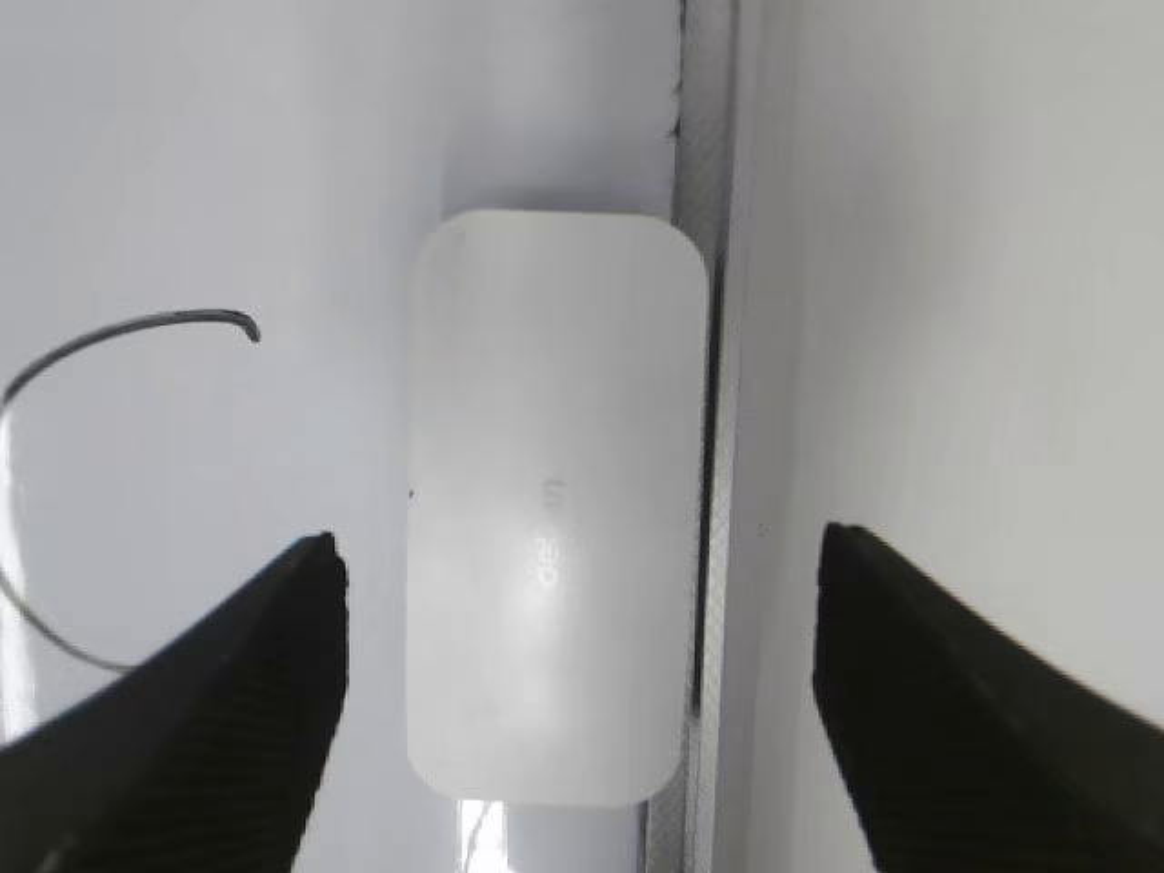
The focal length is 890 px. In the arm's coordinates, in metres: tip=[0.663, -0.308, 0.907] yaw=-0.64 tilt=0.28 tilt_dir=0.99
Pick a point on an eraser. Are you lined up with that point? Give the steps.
Eraser: at (555, 511)
Where the gripper would land: (576, 458)
Gap right in the image ≈ -0.005 m
Gap up in the image ≈ -0.012 m
Image right, in the arm's axes = (cos(yaw), sin(yaw)) = (cos(-0.64), sin(-0.64)) = (0.802, -0.597)
Image up, in the arm's axes = (-sin(yaw), cos(yaw)) = (0.597, 0.802)
Move = gap right × image right + gap up × image up = -0.005 × (0.802, -0.597) + (-0.012) × (0.597, 0.802) = (-0.011, -0.007) m
Target = tip + move = (0.663, -0.308) + (-0.011, -0.007) = (0.652, -0.315) m
Length of the move = √((-0.011)² + (-0.007)²) = 0.013 m
Lined up (within 0.02 m)? 0.013 < 0.02, so yes
